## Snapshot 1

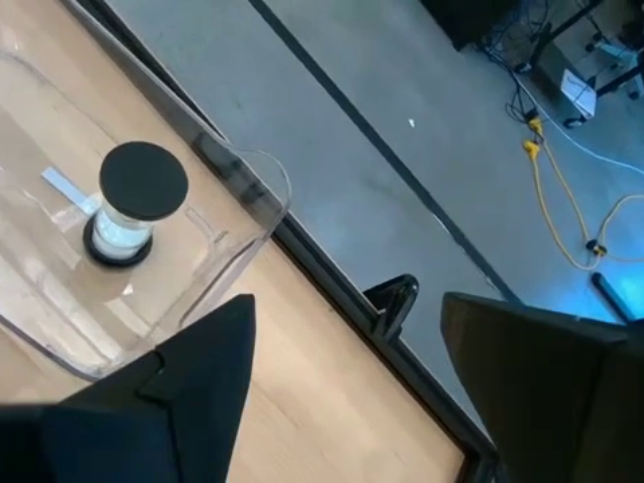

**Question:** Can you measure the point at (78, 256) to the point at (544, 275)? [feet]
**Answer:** 7.4

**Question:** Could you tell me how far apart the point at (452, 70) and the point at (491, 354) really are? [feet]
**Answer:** 8.5

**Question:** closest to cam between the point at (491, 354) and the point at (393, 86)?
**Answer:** point at (491, 354)

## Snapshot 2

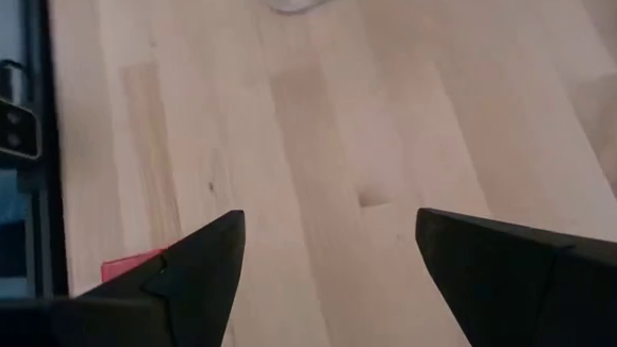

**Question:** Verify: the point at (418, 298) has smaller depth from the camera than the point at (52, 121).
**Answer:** Yes

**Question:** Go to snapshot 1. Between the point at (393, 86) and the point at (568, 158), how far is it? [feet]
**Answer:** 4.6

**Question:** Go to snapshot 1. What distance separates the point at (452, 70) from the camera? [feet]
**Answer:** 7.8

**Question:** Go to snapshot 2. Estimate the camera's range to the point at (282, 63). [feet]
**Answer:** 1.0

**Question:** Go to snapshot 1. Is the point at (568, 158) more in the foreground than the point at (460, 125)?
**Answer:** No

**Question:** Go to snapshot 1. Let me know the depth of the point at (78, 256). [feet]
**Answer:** 1.0

